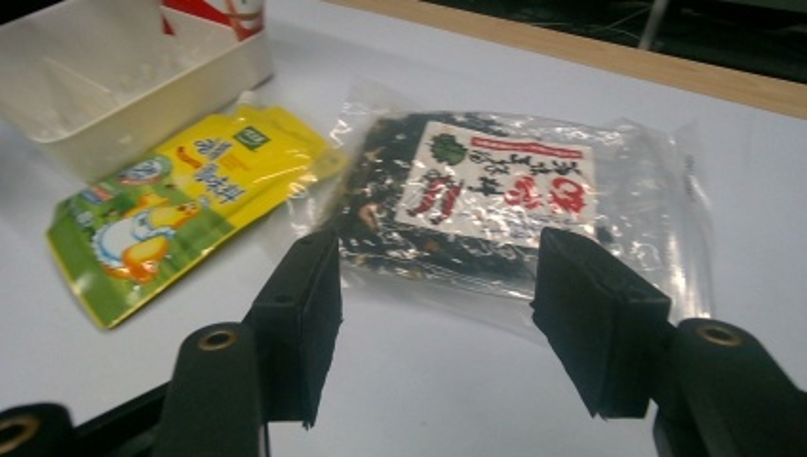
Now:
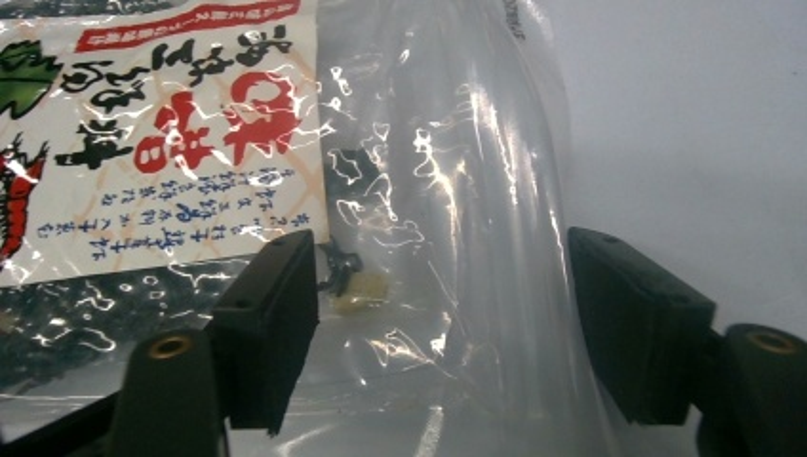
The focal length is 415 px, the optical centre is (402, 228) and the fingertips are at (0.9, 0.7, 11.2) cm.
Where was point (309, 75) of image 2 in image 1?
[591, 187]
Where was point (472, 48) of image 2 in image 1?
[671, 200]
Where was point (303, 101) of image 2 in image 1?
[588, 197]
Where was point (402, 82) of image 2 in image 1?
[633, 204]
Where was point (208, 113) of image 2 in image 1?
[541, 188]
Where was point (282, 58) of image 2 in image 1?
[578, 176]
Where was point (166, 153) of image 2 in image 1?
[520, 199]
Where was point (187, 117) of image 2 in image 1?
[531, 187]
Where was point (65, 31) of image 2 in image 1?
[464, 134]
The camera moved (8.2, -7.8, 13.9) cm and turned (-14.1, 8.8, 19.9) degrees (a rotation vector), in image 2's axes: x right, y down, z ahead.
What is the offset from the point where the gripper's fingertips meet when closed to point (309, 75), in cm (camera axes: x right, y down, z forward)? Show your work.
Match in image 1: (591, 187)
Lens distortion: small
Without the rotation = (591, 187) rotated by (14.1, -8.8, -19.9) degrees = (487, 32)
Shift in x = 487 - 309 = 178 px
Pixels from centre = 487 - 402 = 85 px
Depth = (focal length * move right - pixels from centre * move ahead) / shift = (415 * 8.2 - 85 * 13.9) / 178 = (3403 - 1181.5) / 178 = 2221.5 / 178 = 12.5 cm
Right of the camera = (x - centre x) * depth / focal length = (309 - 402) * 12.5 / 415 = -2.8 cm
Down from the camera = (y - centre y) * depth / focal length = (75 - 228) * 12.5 / 415 = -4.6 cm
From the fingertips = (right, down, depth) - fingertips = (-2.8, -4.6, 12.5) - (0.9, 0.7, 11.2) = (-3.7, -5.3, 1.3) cm
Between the fingers? no
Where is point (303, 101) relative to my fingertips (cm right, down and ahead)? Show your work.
Match in image 1: (588, 197)
Lens distortion: small
Without the rotation = (588, 197) rotated by (14.1, -8.8, -19.9) degrees = (487, 44)
Shift in x = 487 - 303 = 184 px
Pixels from centre = 487 - 402 = 85 px
Depth = (focal length * move right - pixels from centre * move ahead) / shift = (415 * 8.2 - 85 * 13.9) / 184 = (3403 - 1181.5) / 184 = 2221.5 / 184 = 12.1 cm
Right of the camera = (x - centre x) * depth / focal length = (303 - 402) * 12.1 / 415 = -2.9 cm
Down from the camera = (y - centre y) * depth / focal length = (101 - 228) * 12.1 / 415 = -3.7 cm
From the fingertips = (right, down, depth) - fingertips = (-2.9, -3.7, 12.1) - (0.9, 0.7, 11.2) = (-3.8, -4.4, 0.9) cm
Between the fingers? no
